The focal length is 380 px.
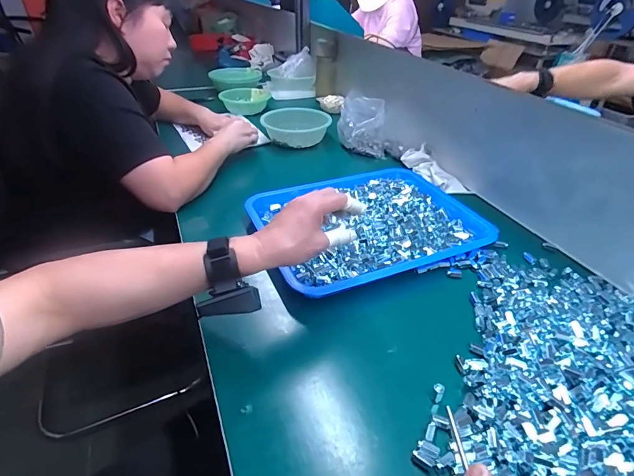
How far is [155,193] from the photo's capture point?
70.7 cm

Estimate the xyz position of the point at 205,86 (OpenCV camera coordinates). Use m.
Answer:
(-0.418, -0.564, 1.414)

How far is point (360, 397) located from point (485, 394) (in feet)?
0.462

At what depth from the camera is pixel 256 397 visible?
17.13 inches

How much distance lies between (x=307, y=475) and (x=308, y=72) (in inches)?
49.53

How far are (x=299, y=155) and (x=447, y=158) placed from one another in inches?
14.88

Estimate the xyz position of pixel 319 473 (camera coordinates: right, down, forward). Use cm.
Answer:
(0.2, 23.1, 37.0)

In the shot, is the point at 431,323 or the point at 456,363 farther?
the point at 431,323

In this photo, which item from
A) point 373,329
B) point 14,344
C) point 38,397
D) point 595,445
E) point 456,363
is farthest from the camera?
point 38,397

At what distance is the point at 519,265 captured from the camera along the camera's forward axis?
0.618 meters

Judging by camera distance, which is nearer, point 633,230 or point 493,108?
point 633,230

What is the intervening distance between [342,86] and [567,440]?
1.146 metres

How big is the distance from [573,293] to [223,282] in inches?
20.11

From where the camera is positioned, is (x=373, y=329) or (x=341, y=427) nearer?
(x=341, y=427)

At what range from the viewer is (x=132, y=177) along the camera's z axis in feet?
2.261

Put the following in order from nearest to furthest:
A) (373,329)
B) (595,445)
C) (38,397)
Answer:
(595,445), (373,329), (38,397)

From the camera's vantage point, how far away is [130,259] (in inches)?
16.15

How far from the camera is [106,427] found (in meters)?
1.135

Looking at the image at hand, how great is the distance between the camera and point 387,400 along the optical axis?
43.4 centimetres

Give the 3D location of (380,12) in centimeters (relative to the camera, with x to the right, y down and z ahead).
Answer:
(34.4, -121.7, 204.1)

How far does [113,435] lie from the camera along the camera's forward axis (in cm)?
113.1

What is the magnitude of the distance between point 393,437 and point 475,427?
8.6cm

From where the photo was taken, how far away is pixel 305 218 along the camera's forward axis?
0.456 meters
